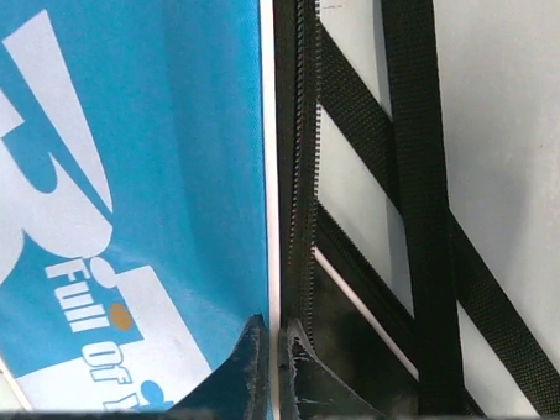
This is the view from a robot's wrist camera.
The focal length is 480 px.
the bag at (496, 297) horizontal side vs hand:
right
the black strap at (419, 164) horizontal side vs hand:
right
forward gap from fingertips along the approach axis to the black strap at (419, 164):
83 millimeters
